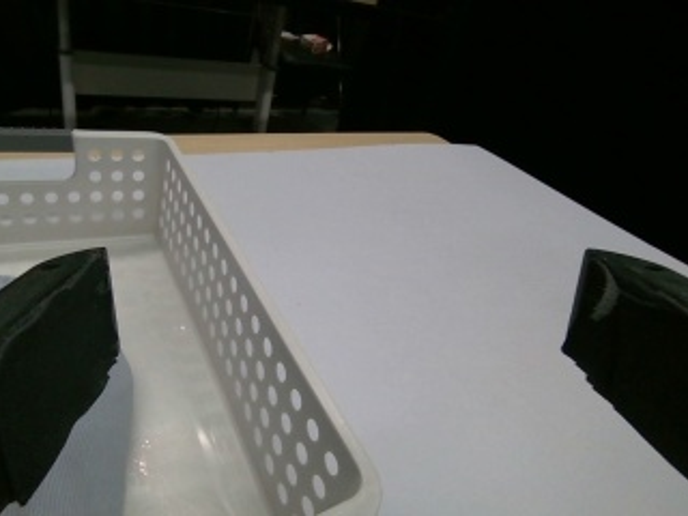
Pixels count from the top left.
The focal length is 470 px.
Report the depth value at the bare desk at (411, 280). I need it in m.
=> 0.415 m
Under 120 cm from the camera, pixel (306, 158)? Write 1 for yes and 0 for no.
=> 1
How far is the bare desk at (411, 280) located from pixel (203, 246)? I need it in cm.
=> 20.4 cm
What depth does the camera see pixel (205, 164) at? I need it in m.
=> 0.488 m
